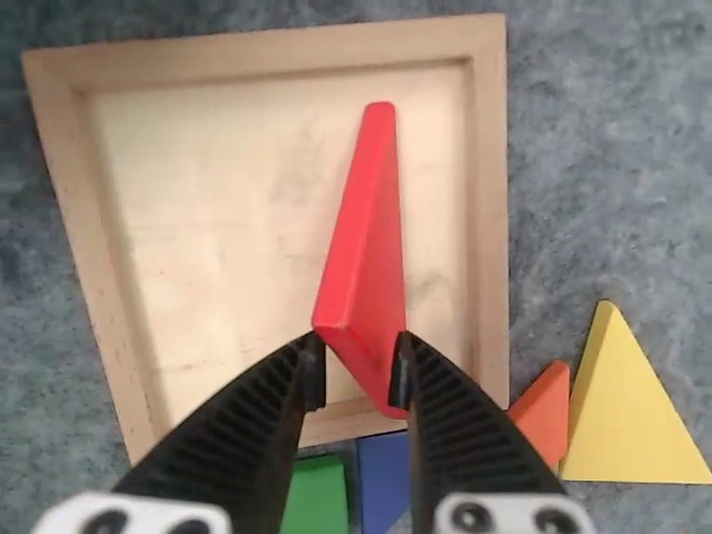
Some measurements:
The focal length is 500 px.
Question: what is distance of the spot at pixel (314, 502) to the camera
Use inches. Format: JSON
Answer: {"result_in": 7.1}

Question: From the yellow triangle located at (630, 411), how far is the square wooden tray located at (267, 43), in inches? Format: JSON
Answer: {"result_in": 7.1}

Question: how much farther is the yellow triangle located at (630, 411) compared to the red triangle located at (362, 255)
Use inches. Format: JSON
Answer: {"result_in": 2.7}

